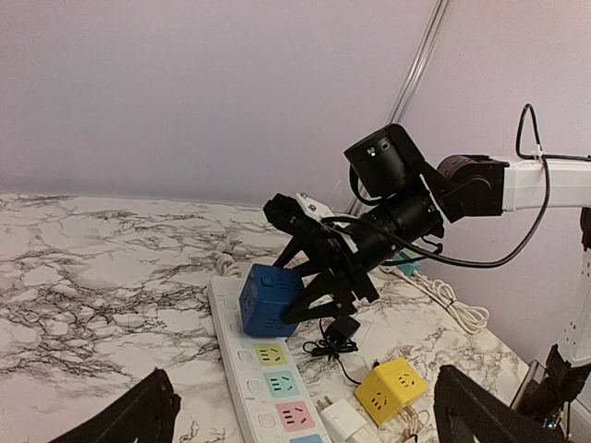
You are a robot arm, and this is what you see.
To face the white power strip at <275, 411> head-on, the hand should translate 27 millimeters left and 194 millimeters down.
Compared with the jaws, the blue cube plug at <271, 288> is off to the left.
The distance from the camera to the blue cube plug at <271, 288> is 326 millimeters.
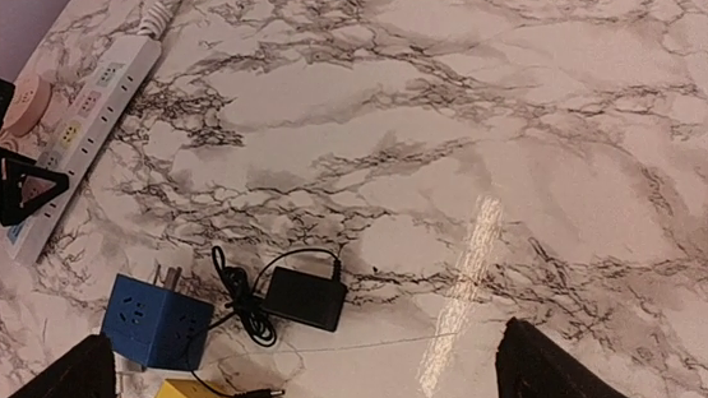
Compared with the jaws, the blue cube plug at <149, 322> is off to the left.
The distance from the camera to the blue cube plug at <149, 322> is 278 millimeters.
